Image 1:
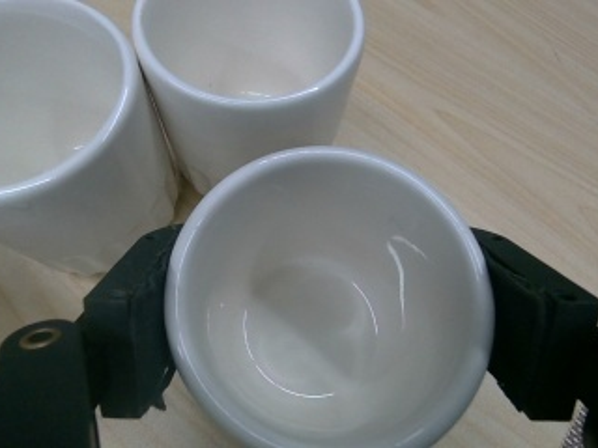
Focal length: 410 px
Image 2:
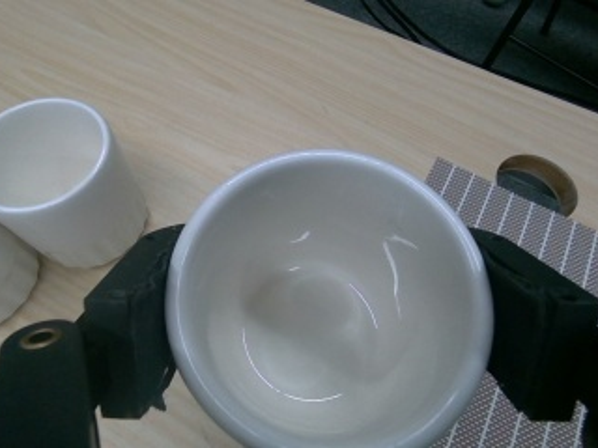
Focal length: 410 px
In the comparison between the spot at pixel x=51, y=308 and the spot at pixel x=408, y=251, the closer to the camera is the spot at pixel x=408, y=251.
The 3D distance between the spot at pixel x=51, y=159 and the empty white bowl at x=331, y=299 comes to 17.3 centimeters.
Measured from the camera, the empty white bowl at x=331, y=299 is 10.6 centimeters away.
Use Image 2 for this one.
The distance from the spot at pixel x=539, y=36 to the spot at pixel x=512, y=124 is 122.5 centimeters.
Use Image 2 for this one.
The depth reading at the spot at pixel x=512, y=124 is 28.4 centimeters.
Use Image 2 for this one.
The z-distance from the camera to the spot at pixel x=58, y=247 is 18.6 centimeters.
